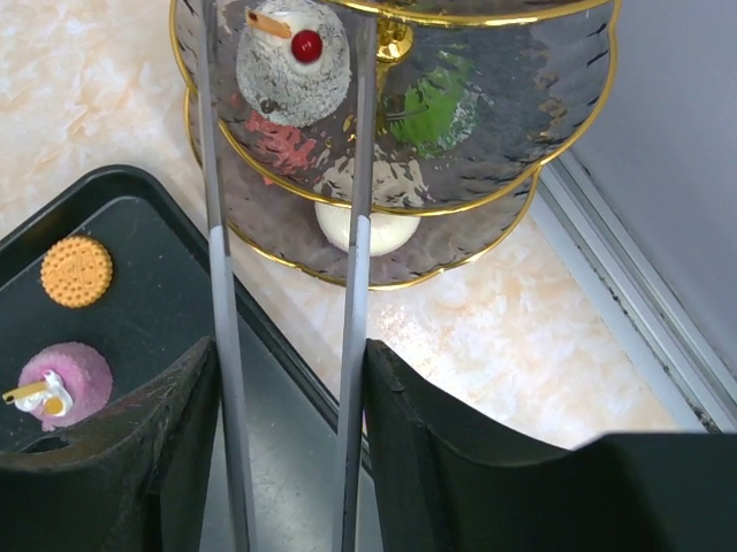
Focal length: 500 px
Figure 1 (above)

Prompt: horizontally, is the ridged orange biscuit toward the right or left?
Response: left

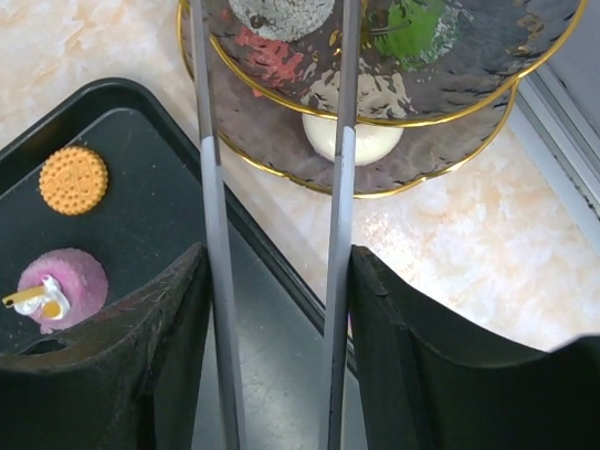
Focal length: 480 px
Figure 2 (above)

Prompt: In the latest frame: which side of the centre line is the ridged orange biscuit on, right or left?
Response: left

